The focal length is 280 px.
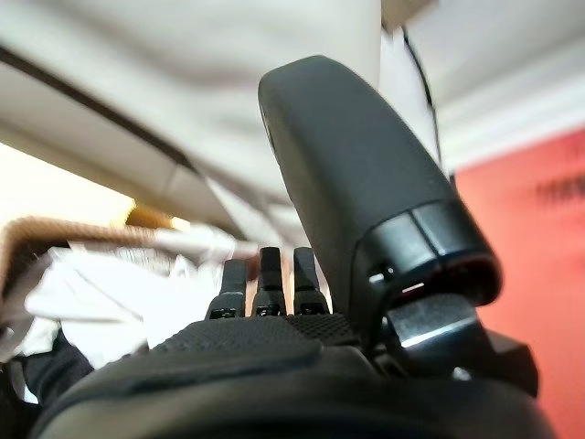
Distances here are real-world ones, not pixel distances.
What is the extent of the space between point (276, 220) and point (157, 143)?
252 millimetres

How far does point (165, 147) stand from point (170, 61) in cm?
13.9

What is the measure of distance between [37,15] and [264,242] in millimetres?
473

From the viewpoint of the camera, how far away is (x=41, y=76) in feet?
1.214

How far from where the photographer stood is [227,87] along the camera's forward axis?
0.402m

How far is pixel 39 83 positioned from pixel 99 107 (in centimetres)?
7.4

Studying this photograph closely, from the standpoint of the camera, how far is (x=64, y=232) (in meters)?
0.370

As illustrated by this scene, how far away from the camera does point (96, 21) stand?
0.327 meters

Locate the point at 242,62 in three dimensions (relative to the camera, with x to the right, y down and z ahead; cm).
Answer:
(-6.4, -21.3, 38.9)

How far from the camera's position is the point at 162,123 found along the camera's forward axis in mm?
418

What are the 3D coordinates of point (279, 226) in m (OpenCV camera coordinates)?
(-0.019, 0.023, 0.576)

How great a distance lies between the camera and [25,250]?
0.355 meters

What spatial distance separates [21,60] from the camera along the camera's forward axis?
35.4 cm

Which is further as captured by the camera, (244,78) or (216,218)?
(216,218)

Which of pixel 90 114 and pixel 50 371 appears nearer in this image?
pixel 50 371

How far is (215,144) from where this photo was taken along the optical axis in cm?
44.9

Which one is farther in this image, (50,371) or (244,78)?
(244,78)

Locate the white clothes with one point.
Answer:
(101, 294)
